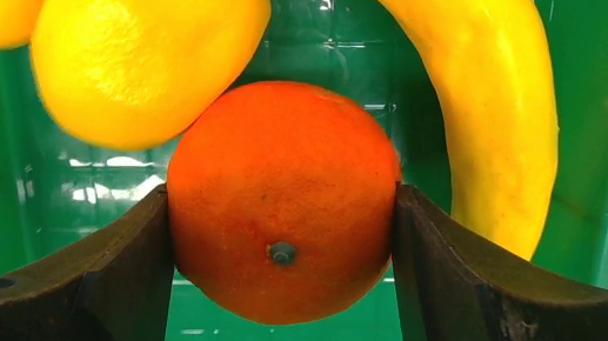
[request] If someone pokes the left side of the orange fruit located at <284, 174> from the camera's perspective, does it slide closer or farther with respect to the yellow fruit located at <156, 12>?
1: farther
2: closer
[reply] 1
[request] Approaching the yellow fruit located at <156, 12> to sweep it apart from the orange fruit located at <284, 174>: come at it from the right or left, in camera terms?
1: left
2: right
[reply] 2
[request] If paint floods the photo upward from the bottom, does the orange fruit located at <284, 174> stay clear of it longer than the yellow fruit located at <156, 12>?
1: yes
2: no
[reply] 2
